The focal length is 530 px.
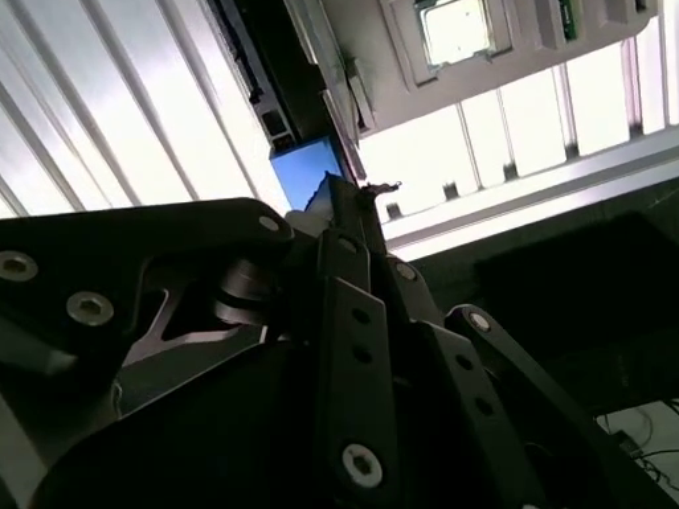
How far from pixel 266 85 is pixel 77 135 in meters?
0.219

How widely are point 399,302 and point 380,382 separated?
3.5 cm

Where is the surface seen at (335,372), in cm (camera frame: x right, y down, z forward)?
(-0.1, 1.7, 7.7)

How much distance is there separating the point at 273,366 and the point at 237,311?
2.7cm

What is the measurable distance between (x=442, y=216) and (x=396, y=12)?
139 millimetres

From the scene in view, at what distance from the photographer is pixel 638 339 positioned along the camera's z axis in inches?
39.16

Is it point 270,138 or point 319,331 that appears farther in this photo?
point 270,138

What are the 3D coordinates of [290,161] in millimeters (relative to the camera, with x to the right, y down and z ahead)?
(-16, -30, 168)

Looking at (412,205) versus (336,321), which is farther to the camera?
(412,205)

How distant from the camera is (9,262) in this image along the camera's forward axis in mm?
71

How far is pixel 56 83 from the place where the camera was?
303 millimetres

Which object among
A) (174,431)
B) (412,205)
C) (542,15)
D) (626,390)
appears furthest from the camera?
(626,390)

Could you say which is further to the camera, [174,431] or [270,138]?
[270,138]

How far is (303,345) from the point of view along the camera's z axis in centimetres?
9.1

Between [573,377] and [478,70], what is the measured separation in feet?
2.996

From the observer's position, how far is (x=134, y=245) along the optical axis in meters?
0.086

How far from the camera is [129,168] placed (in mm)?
334

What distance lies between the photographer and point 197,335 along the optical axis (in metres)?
0.103

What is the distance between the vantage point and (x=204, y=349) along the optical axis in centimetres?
10.0

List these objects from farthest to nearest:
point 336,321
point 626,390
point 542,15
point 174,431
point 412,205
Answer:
point 626,390 > point 412,205 > point 542,15 > point 336,321 > point 174,431

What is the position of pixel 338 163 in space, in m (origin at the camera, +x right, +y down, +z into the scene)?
(-0.001, -0.030, 0.170)

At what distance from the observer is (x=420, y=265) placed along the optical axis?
4.437ft
